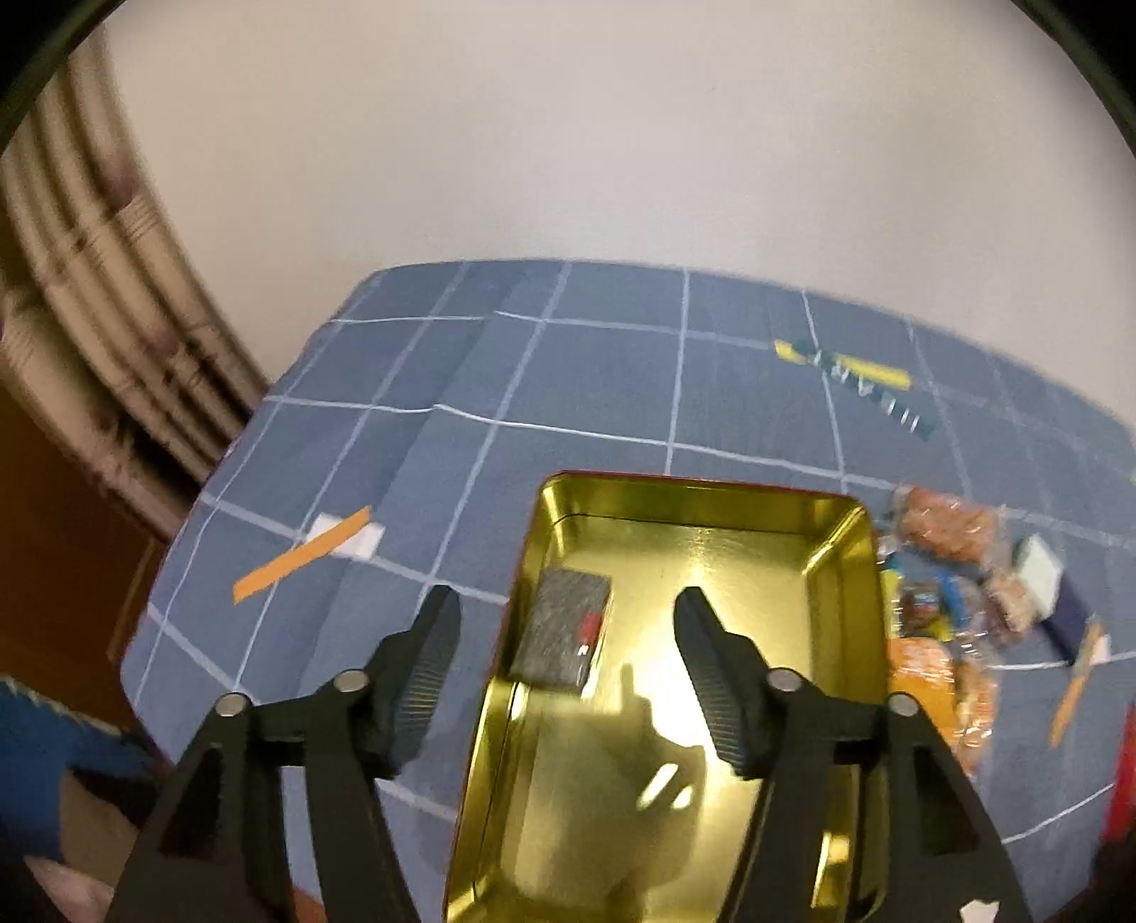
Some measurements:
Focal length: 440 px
Do you know how wide the single grey wrapped snack is? Reply in plain English. I'd estimate 3.5 cm.
